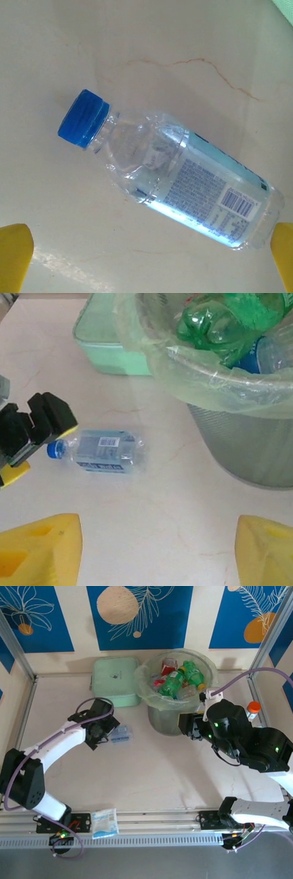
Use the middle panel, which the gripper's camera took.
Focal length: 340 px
**Would the hand remain short of the bin at column 269, row 448 following a 5.7 inches forward move along its axis?**
yes

**Is the bin at column 269, row 448 leftwards compared to the claw?**
no

